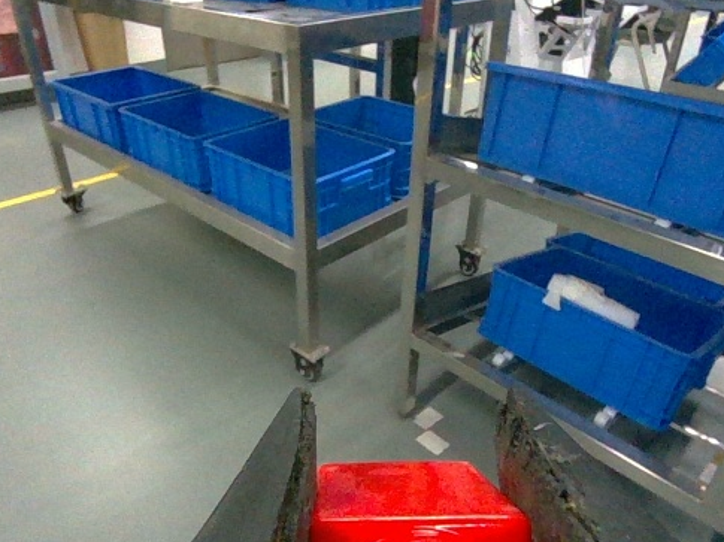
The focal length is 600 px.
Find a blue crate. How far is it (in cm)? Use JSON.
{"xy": [706, 166], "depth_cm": 85.9}
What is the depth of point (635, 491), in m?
1.293
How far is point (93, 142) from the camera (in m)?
2.053
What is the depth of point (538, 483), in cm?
8.0
